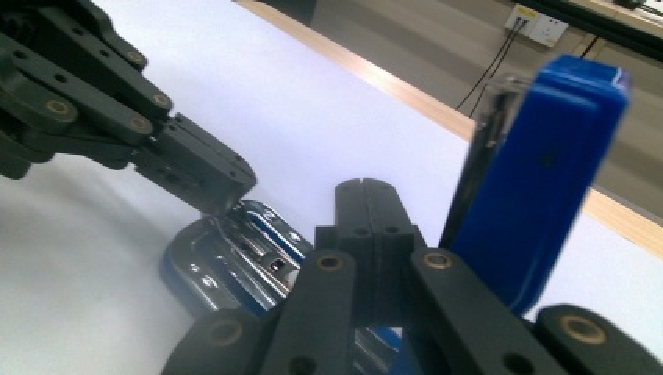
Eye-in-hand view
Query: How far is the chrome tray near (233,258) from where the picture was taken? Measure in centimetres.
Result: Around 14.3 cm.
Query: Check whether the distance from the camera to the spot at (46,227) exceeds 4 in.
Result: Yes.
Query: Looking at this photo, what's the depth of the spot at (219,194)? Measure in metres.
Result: Around 0.133 m.
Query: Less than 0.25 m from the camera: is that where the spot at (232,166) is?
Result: Yes.
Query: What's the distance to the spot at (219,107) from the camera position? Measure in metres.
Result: Around 0.253 m.
